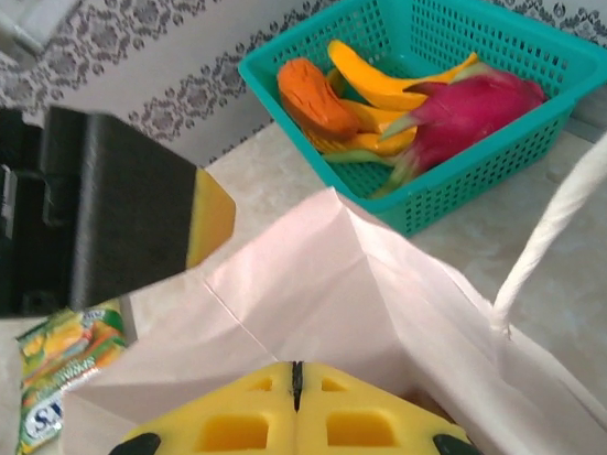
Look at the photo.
What's the camera depth reading for the surface at 96,115 (mm)? Roughly is fine. Tell me briefly.
=> The camera sees the surface at 96,115 at a depth of 123 millimetres.
What's the camera depth reading for the surface at 175,300 (mm)? Roughly is fine. Tell me briefly.
=> The camera sees the surface at 175,300 at a depth of 492 millimetres.
What's the camera depth reading for the surface at 242,57 (mm)? Roughly is fine. Tell me briefly.
=> The camera sees the surface at 242,57 at a depth of 628 millimetres.
What's the camera depth reading for the surface at 196,219 (mm)? Roughly is fine. Tell me briefly.
=> The camera sees the surface at 196,219 at a depth of 147 millimetres.
What's the camera depth reading for the surface at 158,86 (mm)? Roughly is fine. Tell me briefly.
=> The camera sees the surface at 158,86 at a depth of 586 millimetres.
What's the camera depth reading for the surface at 453,216 (mm)? Roughly is fine. Tell me briefly.
=> The camera sees the surface at 453,216 at a depth of 443 millimetres.
